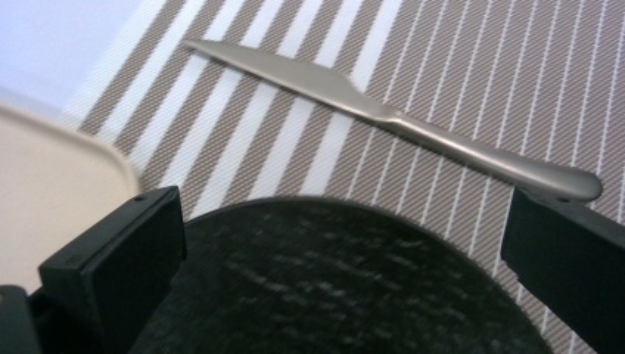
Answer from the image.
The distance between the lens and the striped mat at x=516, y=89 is 0.178 m.
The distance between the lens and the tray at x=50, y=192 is 0.160 m.
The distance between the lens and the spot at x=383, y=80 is 0.179 m.
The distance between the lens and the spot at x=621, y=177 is 0.164 m.
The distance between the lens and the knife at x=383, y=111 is 0.170 m.
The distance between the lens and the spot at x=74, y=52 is 0.185 m.
